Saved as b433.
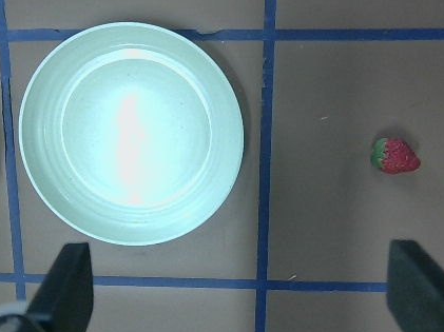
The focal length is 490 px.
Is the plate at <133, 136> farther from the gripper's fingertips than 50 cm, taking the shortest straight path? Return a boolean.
false
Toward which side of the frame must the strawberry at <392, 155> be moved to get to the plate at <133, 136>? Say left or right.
left
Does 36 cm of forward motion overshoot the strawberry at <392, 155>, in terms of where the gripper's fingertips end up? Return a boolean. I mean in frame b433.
true
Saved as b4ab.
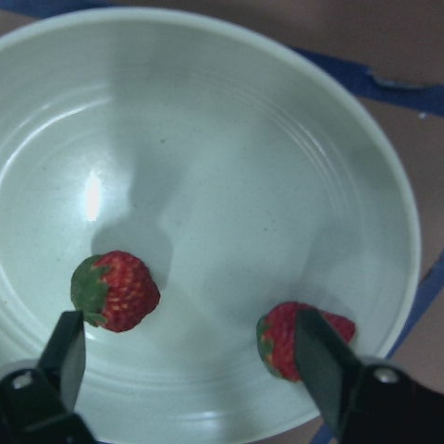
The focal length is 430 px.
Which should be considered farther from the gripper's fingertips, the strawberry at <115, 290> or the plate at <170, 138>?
plate
